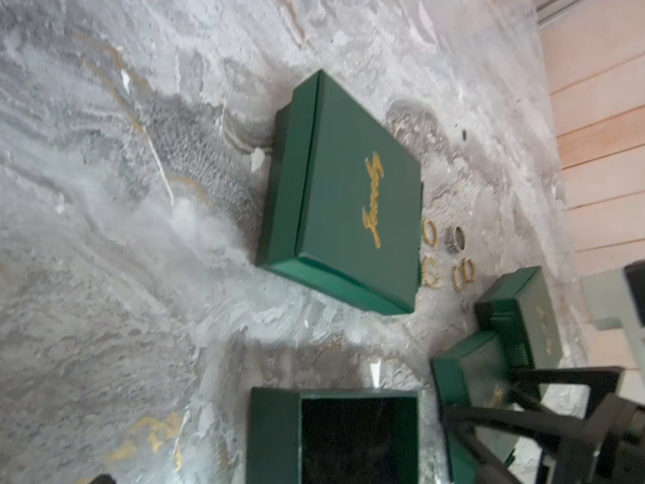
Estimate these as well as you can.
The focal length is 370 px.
(1) Which of pixel (414,81) and pixel (250,68) is at the front, depth-wise?
Solution: Pixel (250,68), by the look of it.
(2) From this vantage point, how far off is pixel (96,230)?
Solution: Roughly 4.8 inches.
(3) Can you tell me which is farther away, pixel (314,12) or pixel (575,374)?
Solution: Probably pixel (575,374).
(4) Would you say pixel (325,96) lies more than 20 inches from where the camera is?
Solution: no
(5) distance pixel (250,68) and pixel (314,12)
Solution: I get 2.8 inches.
(6) What is the depth value of pixel (484,469)?
Solution: I'd estimate 3.6 inches.
(7) Estimate the true distance between pixel (325,96) and pixel (575,374).
Solution: Around 10.0 inches.
